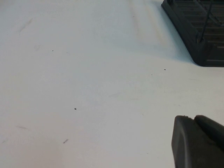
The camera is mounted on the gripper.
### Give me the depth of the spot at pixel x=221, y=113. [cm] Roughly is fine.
30 cm

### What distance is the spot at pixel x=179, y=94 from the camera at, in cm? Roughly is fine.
33 cm

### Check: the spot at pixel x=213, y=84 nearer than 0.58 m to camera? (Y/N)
Y

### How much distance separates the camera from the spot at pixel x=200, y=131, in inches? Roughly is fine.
4 in

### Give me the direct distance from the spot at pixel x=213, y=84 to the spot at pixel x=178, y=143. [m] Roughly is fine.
0.27 m

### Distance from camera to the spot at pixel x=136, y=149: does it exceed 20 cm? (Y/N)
Y

